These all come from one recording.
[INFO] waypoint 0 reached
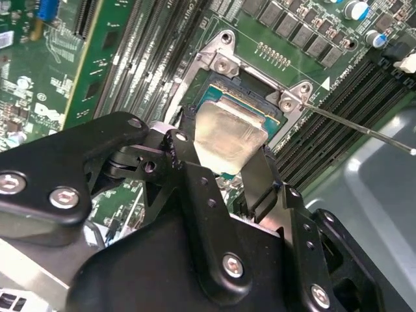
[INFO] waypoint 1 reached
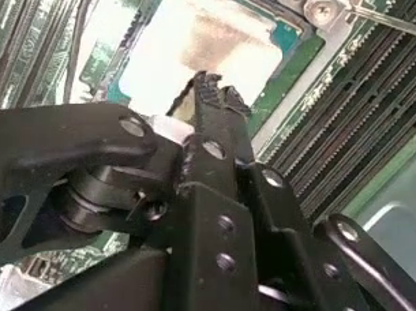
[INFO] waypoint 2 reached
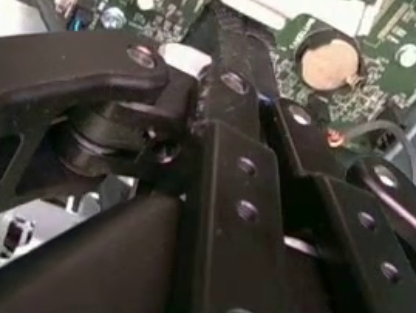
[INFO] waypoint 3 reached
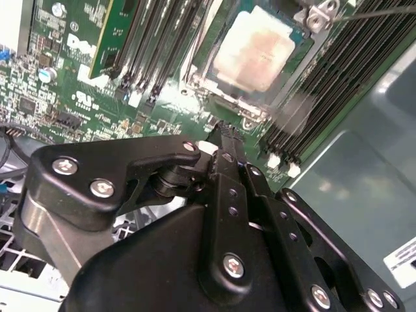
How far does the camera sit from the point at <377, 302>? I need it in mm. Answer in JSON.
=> {"estimate_mm": 78}
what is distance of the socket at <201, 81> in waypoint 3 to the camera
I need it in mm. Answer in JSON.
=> {"estimate_mm": 179}
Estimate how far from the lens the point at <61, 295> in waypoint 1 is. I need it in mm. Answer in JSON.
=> {"estimate_mm": 70}
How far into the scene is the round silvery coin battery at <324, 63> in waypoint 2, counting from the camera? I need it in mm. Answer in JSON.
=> {"estimate_mm": 205}
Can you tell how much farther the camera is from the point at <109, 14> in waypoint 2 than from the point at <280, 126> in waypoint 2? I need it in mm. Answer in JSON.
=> {"estimate_mm": 73}
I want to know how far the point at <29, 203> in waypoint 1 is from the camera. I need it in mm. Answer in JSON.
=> {"estimate_mm": 94}
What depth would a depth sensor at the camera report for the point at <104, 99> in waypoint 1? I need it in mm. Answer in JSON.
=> {"estimate_mm": 183}
